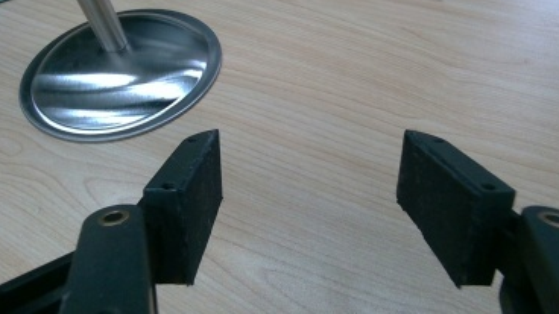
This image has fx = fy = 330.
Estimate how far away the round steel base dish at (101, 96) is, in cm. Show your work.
Actual size ≈ 14.4 cm
Edge pixels: (21, 107), (220, 44)
Size in pixels = √((220 - 21)² + (107 - 44)²) = 209 px
Depth = focal length · actual size / size in pixels = 330 · 14.4 / 209 = 22.7 cm
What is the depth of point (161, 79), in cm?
23.3
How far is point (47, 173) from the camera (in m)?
0.195
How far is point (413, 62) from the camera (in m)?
0.250
